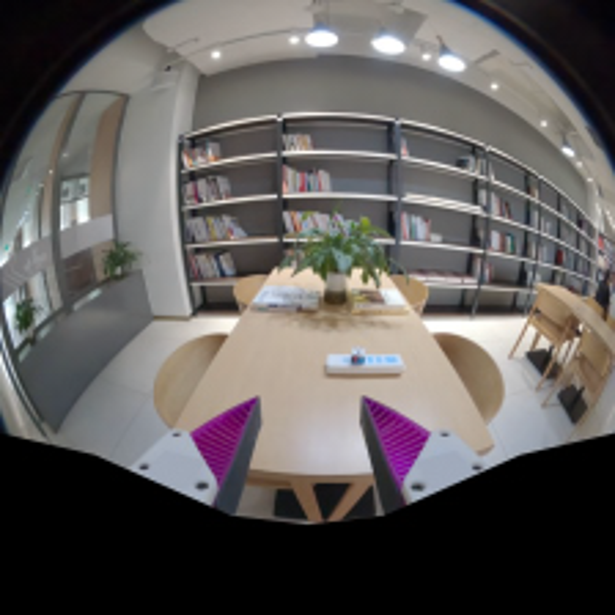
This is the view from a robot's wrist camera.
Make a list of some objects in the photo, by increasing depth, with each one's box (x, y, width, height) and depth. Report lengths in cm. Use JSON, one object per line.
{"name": "white power strip", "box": [327, 354, 79, 22], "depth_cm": 58.4}
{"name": "wooden chair", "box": [434, 332, 71, 91], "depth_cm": 64.1}
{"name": "wooden chair", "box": [154, 335, 74, 93], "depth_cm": 66.3}
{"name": "green potted plant", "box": [277, 211, 129, 94], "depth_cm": 86.1}
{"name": "book", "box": [349, 288, 60, 28], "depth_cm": 91.1}
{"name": "book", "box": [253, 286, 68, 24], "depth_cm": 96.9}
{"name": "wooden chair", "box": [390, 275, 38, 38], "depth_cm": 126.9}
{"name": "wooden chair", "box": [233, 275, 33, 38], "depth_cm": 128.8}
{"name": "green potted plant", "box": [104, 242, 36, 38], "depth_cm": 190.9}
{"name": "black metal bookshelf", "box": [178, 113, 421, 203], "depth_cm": 252.6}

